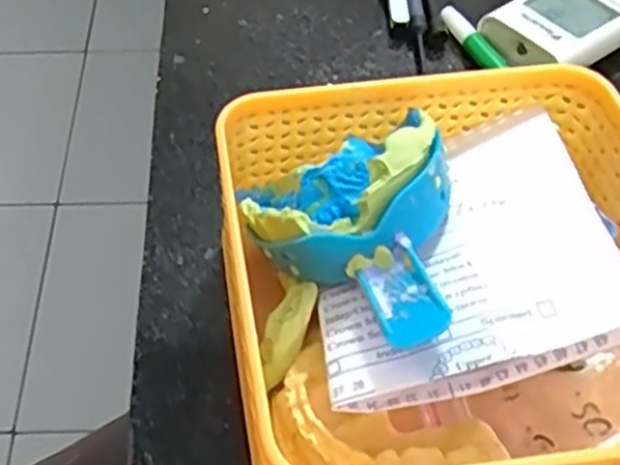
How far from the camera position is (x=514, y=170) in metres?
0.25

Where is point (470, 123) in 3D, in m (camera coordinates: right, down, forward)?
(0.056, -0.038, 0.277)

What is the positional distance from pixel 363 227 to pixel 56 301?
1322mm

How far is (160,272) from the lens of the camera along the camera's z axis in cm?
28.2

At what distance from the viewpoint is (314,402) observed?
0.22m

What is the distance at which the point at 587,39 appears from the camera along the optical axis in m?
0.35

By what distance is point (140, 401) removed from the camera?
25.1 cm

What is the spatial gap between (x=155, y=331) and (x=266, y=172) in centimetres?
6.8

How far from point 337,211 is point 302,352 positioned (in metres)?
0.04

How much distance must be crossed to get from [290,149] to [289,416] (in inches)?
3.86

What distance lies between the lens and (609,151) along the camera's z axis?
264mm

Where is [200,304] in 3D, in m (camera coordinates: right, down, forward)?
(-0.039, 0.026, 0.275)

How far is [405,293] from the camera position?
208 mm

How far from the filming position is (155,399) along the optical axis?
0.825 feet

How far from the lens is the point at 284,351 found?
22.5 centimetres

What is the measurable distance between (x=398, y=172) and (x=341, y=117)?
48 mm

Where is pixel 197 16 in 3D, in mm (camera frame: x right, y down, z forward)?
(-57, -109, 382)

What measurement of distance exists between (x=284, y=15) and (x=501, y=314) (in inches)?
8.89
